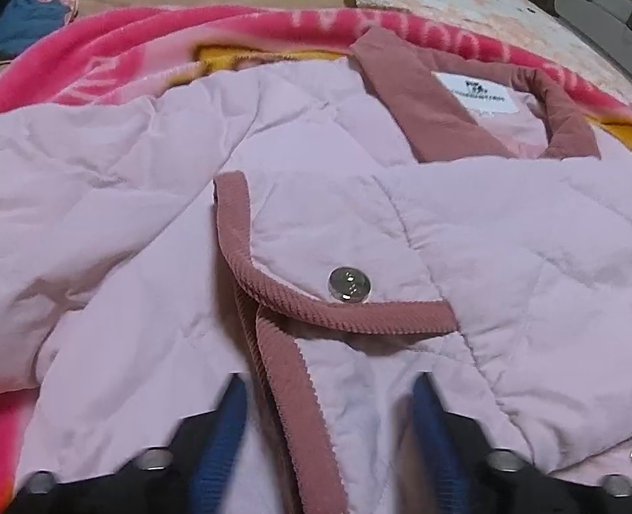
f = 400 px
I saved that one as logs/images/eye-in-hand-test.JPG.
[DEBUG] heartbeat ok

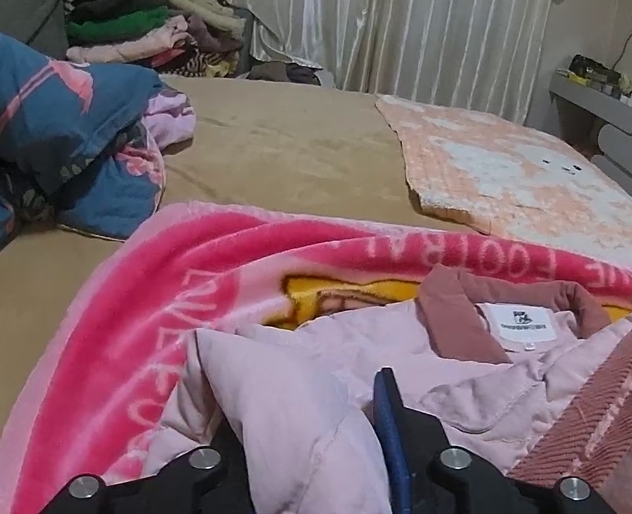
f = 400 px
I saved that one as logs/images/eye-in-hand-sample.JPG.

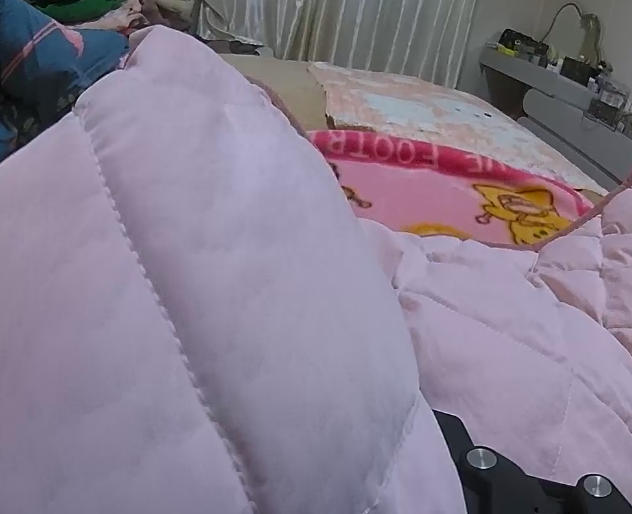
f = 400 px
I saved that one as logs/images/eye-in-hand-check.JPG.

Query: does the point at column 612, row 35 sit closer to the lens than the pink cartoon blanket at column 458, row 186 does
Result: No
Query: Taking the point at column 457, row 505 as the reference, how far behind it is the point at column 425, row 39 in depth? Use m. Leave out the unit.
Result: 2.303
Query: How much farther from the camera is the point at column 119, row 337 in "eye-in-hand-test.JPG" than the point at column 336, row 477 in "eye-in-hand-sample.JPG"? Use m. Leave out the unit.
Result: 0.057
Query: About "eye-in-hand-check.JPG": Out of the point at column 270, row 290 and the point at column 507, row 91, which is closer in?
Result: point at column 270, row 290
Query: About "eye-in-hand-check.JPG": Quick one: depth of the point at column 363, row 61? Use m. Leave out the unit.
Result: 2.445
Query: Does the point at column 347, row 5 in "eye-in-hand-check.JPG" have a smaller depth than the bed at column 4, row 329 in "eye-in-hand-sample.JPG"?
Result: No
